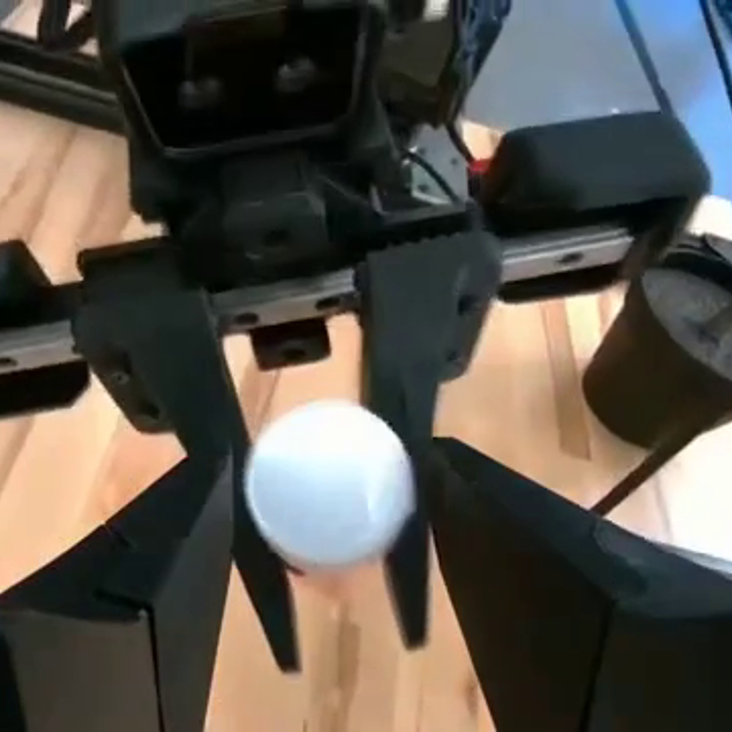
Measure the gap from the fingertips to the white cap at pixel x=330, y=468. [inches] It's 0.2 in.
